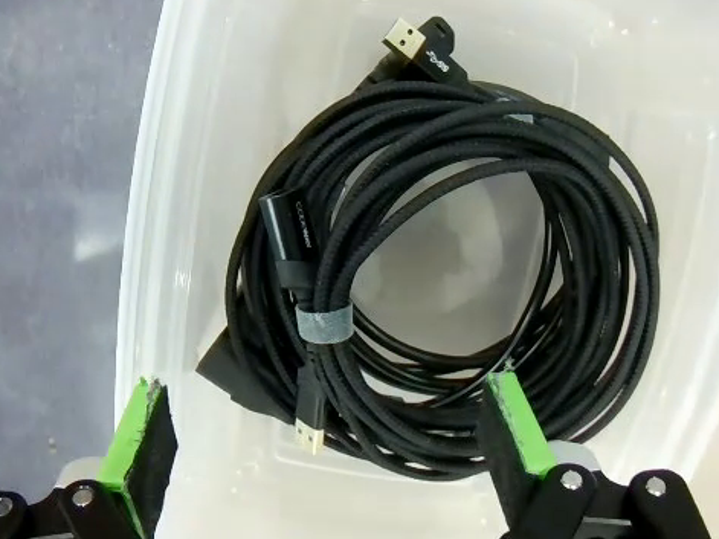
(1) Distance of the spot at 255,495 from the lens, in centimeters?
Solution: 31 cm from the camera.
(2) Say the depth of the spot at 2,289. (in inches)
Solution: 46 in from the camera.
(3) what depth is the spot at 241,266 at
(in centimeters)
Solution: 22 cm or so.
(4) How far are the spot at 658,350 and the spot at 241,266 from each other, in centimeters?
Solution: I get 18 cm.
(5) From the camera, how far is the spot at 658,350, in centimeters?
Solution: Its depth is about 22 cm.
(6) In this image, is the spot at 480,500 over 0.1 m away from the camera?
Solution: Yes.
